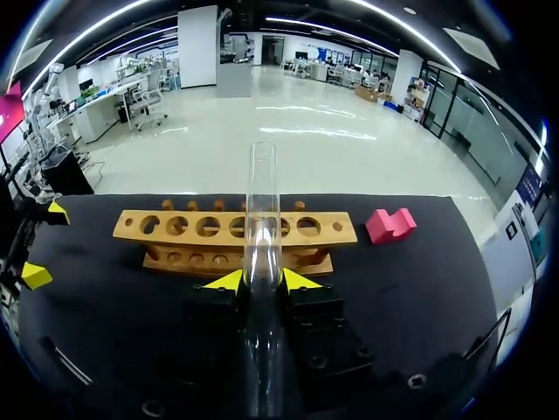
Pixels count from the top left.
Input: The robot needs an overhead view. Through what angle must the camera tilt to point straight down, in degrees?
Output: 42 deg.
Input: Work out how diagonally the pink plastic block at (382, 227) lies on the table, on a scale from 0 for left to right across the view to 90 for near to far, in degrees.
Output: 7 deg.
